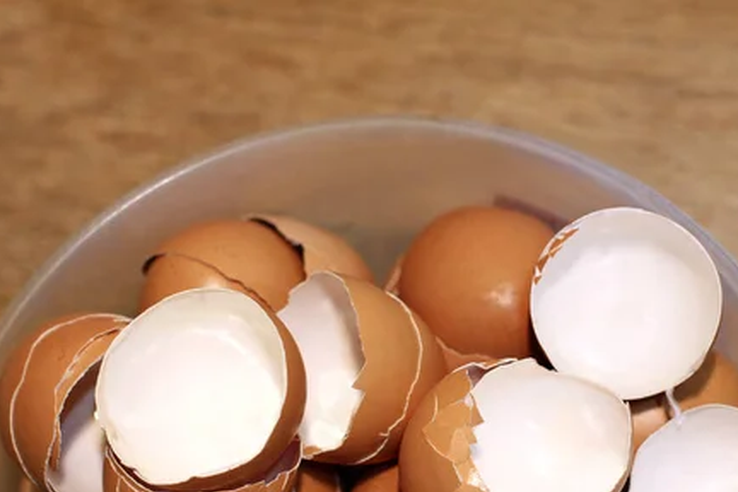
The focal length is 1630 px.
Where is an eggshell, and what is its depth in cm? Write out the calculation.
Pixel: (460, 480)
Endpoints: (400, 470), (627, 470)
Apparent span = 627 - 400 = 227 px
Real span ~ 5.0 cm
Distance = focal length * real span / apparent span = 1630 * 5.0 / 227 = 35.9 cm
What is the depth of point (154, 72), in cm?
48.2
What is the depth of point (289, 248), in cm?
41.0
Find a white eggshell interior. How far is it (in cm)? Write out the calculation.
Pixel: (192, 386)
Endpoints: (125, 465), (260, 306)
Apparent span = sqrt((260 - 125)**2 + (465 - 306)**2) = 209 px
Real span ~ 4.7 cm
Distance = focal length * real span / apparent span = 1630 * 4.7 / 209 = 36.7 cm
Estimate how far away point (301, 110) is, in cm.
47.7
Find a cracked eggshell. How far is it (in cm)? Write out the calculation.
Pixel: (513, 458)
Endpoints: (400, 487), (629, 427)
Apparent span = sqrt((629 - 400)**2 + (487 - 427)**2) = 237 px
Real span ~ 5.3 cm
Distance = focal length * real span / apparent span = 1630 * 5.3 / 237 = 36.5 cm
